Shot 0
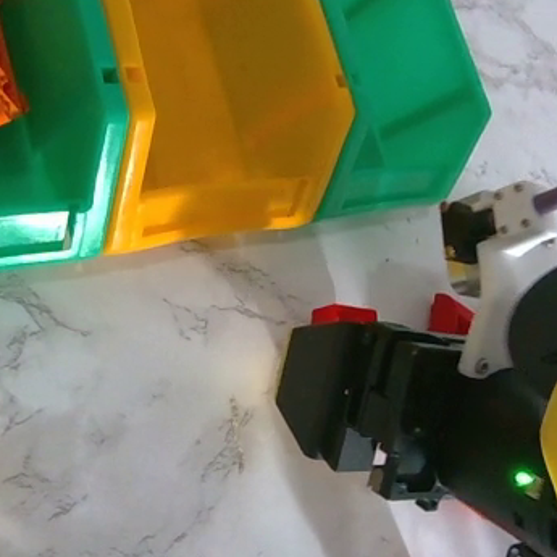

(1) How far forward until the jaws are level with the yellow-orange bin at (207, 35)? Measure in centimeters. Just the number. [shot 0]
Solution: 30.1
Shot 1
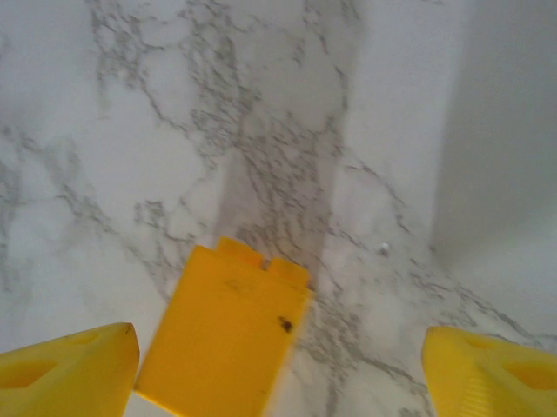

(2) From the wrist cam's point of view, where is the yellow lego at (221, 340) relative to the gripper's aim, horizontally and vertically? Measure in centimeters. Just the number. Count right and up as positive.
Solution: [-1.4, 1.0]
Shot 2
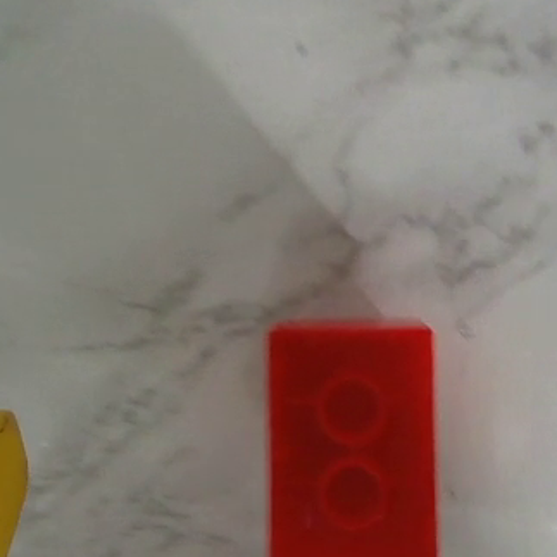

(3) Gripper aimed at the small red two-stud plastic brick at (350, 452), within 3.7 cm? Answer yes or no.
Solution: yes
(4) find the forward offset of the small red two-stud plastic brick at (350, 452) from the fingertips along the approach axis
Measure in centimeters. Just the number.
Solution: 2.5
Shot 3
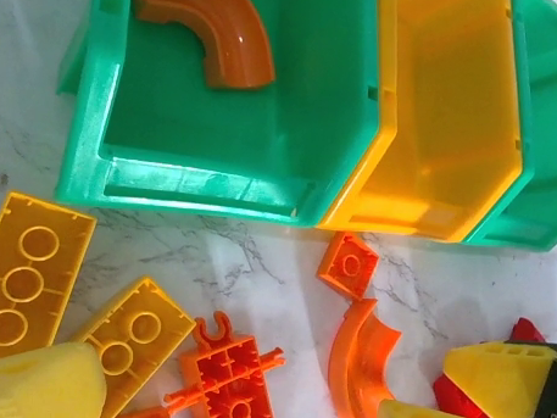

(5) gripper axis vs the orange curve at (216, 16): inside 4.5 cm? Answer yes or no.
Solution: no
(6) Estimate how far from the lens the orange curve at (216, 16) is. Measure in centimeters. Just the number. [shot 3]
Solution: 23.9
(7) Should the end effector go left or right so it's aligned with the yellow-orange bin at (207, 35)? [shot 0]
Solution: left
